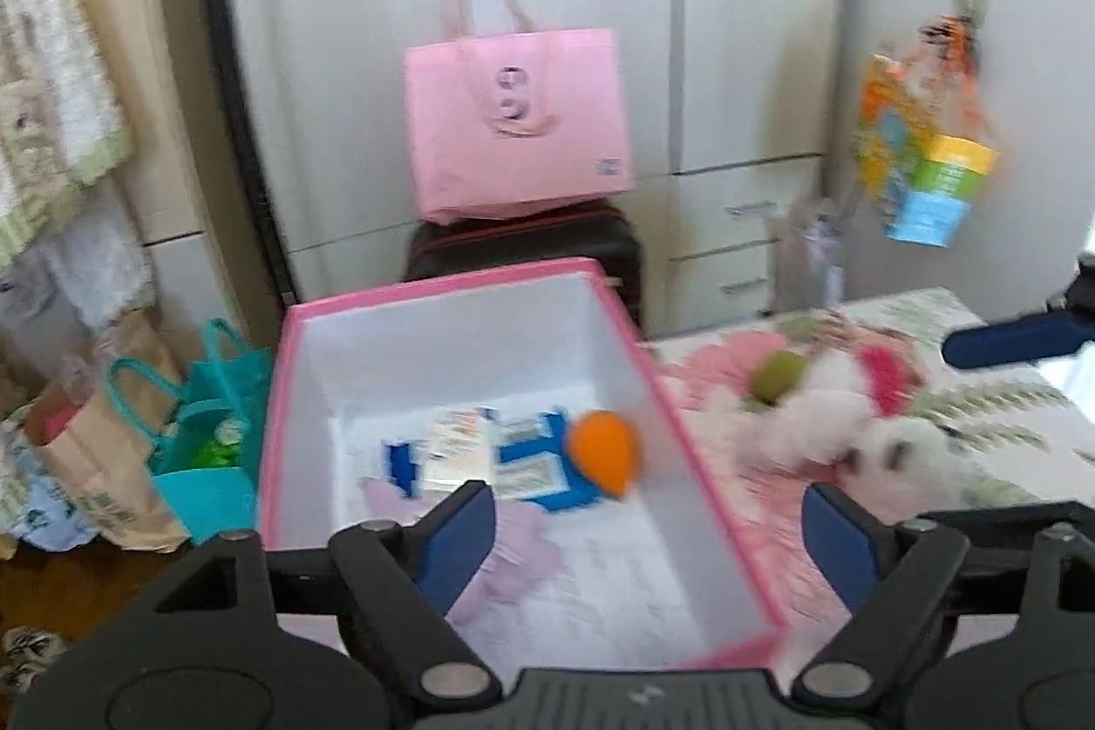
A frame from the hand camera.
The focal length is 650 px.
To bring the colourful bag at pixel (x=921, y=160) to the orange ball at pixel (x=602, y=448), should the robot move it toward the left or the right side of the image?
Left

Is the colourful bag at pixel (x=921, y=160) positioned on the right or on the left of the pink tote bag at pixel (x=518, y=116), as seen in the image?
Right

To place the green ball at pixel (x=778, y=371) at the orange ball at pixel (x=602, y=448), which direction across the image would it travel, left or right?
Left

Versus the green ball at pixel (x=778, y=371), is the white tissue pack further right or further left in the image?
Left

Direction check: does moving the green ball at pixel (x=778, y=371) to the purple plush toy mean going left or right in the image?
Left

